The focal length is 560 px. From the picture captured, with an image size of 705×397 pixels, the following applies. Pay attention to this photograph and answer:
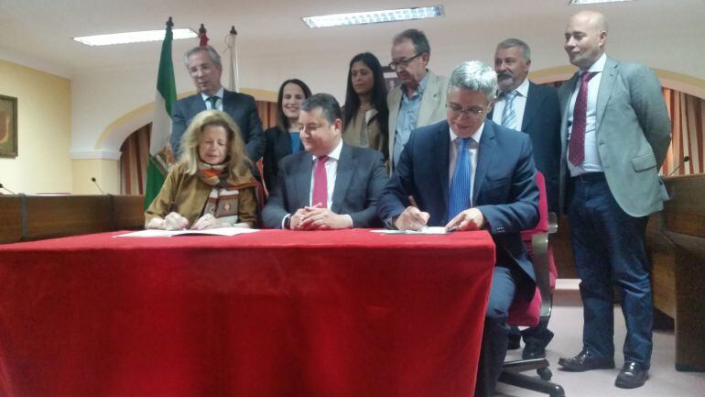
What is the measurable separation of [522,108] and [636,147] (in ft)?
1.86

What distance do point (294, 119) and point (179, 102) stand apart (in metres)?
0.68

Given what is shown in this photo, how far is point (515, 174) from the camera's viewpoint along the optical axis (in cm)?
196

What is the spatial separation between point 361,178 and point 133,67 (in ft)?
21.9

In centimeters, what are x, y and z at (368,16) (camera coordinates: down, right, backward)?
(-198, 17, -610)

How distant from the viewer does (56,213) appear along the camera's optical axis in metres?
3.52

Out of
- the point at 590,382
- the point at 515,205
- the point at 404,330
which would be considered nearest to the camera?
the point at 404,330

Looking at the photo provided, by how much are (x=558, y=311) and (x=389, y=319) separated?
3.18 m

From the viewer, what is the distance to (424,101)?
2.79 metres

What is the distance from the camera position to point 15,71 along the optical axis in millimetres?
7195

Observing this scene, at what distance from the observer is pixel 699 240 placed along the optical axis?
240 cm

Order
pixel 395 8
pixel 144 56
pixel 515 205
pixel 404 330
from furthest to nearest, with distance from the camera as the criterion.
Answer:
pixel 144 56, pixel 395 8, pixel 515 205, pixel 404 330

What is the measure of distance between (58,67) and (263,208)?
6864 millimetres

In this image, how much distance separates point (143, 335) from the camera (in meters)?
1.52

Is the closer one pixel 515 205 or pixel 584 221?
pixel 515 205

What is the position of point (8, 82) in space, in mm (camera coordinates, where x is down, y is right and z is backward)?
(-1470, -4347, -7102)

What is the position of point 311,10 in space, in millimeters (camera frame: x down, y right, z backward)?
(-1950, -423, -5836)

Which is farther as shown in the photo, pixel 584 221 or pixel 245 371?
pixel 584 221

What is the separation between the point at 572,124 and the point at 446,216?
1020 mm

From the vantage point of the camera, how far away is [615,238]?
96.9 inches

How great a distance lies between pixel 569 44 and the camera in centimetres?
258

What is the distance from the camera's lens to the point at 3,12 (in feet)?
18.5

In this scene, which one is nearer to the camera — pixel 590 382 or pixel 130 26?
pixel 590 382
